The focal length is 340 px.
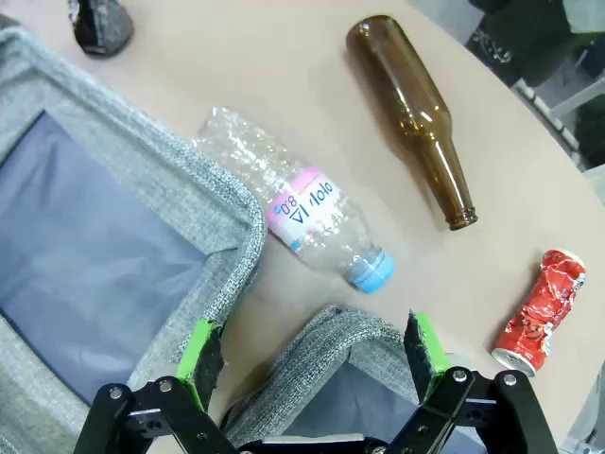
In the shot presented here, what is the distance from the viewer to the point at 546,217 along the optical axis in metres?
0.312

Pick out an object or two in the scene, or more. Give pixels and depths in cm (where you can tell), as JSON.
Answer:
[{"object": "brown glass bottle", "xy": [413, 113]}, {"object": "crushed red can", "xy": [539, 313], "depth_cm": 26.1}]

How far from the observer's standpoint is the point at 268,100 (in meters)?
0.279

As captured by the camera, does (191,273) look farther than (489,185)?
No

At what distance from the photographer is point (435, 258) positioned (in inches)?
11.18

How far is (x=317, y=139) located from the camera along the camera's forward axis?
281 millimetres

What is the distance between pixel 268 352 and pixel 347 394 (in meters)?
0.071

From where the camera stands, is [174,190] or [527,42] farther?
[527,42]

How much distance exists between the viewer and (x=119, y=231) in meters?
0.239

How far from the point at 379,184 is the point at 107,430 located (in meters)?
0.262

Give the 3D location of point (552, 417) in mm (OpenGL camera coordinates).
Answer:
(297, -218, -285)

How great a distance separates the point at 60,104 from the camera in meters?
0.233

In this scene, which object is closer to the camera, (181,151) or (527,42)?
(181,151)

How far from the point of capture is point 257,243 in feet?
0.538

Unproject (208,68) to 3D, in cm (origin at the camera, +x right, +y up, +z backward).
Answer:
(-8.5, 14.8, -27.5)

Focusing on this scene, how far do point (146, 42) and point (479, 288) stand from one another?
1.294ft

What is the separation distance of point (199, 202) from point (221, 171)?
2.99 inches

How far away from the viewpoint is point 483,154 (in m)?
0.307
